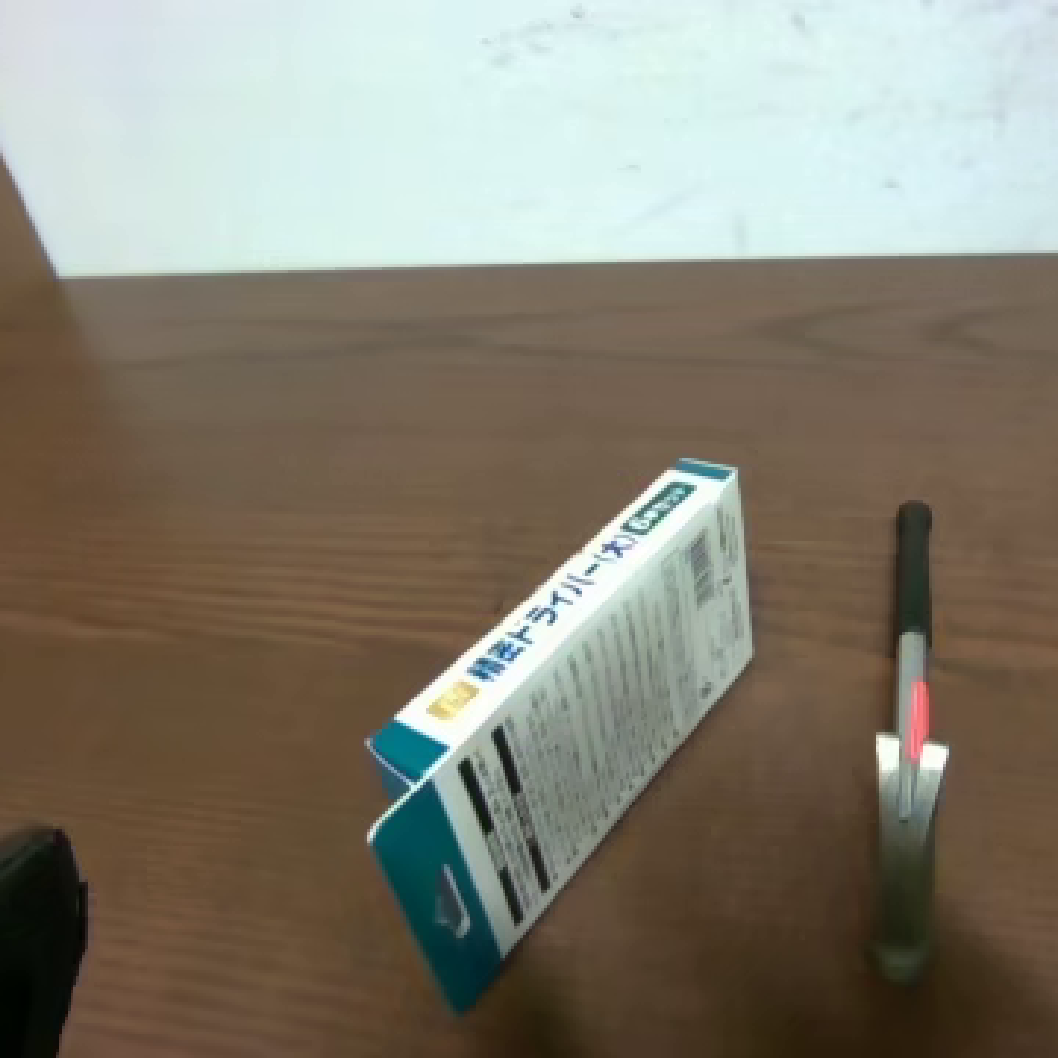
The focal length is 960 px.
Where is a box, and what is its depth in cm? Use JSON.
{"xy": [521, 750], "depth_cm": 23.0}
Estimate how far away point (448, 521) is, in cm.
41.1
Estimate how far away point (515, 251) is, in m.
0.63
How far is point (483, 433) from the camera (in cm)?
46.6
